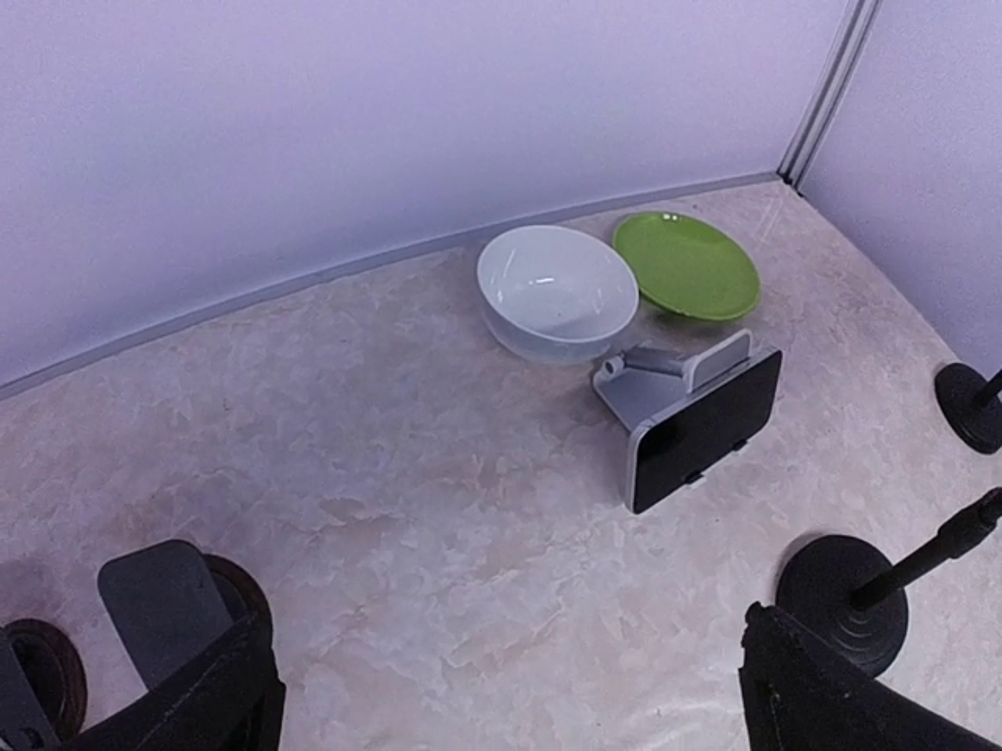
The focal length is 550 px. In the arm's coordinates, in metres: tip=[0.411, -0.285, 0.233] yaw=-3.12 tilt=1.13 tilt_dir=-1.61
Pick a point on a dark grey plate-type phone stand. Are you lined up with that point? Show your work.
Dark grey plate-type phone stand: at (691, 410)
Spot straight below the gripper: (463, 717)
Offset right in the image ≈ 0.127 m
Offset up in the image ≈ 0.160 m
Image right, in the arm's axes = (cos(yaw), sin(yaw)) = (cos(-3.12), sin(-3.12)) = (-1.000, -0.022)
Image up, in the arm's axes = (-sin(yaw), cos(yaw)) = (0.022, -1.000)
Move = offset right · image right + offset up · image up = 0.127 · (-1.000, -0.022) + 0.160 · (0.022, -1.000) = (-0.123, -0.163) m
New position = tip + move = (0.411, -0.285) + (-0.123, -0.163) = (0.288, -0.448) m
Length of the move = √((-0.123)² + (-0.163)²) = 0.204 m
Lined up (within 0.02 m)? 0.204 ≥ 0.02, so no
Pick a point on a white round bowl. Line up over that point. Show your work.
White round bowl: at (558, 290)
Spot straight below the gripper: (463, 717)
Offset right in the image ≈ 0.067 m
Offset up in the image ≈ 0.303 m
Image right, in the arm's axes = (cos(yaw), sin(yaw)) = (cos(-3.12), sin(-3.12)) = (-1.000, -0.022)
Image up, in the arm's axes = (-sin(yaw), cos(yaw)) = (0.022, -1.000)
Move = offset right · image right + offset up · image up = 0.067 · (-1.000, -0.022) + 0.303 · (0.022, -1.000) = (-0.060, -0.304) m
New position = tip + move = (0.411, -0.285) + (-0.060, -0.304) = (0.351, -0.589) m
Length of the move = √((-0.060)² + (-0.304)²) = 0.310 m
Lined up already (within 0.02 m)? 0.310 ≥ 0.02, so no
